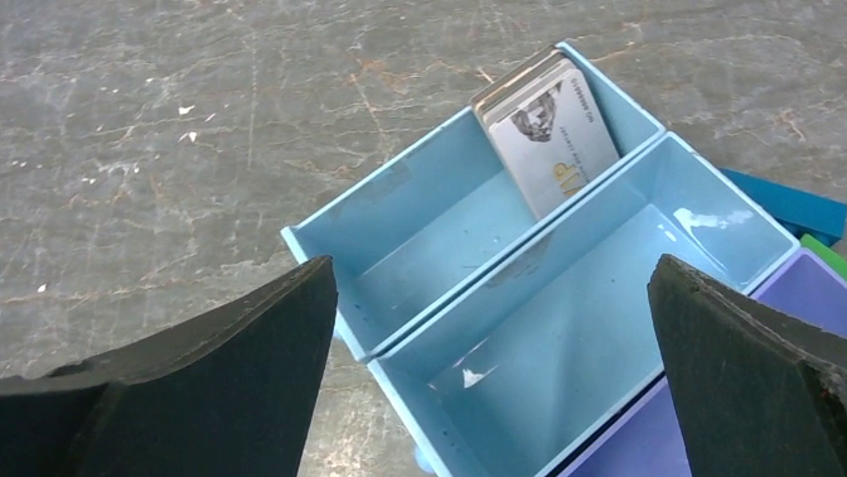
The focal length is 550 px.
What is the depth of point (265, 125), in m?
0.368
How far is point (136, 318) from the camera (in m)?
0.320
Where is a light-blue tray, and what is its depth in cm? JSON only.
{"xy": [509, 377], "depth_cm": 27.7}
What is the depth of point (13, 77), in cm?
41.6
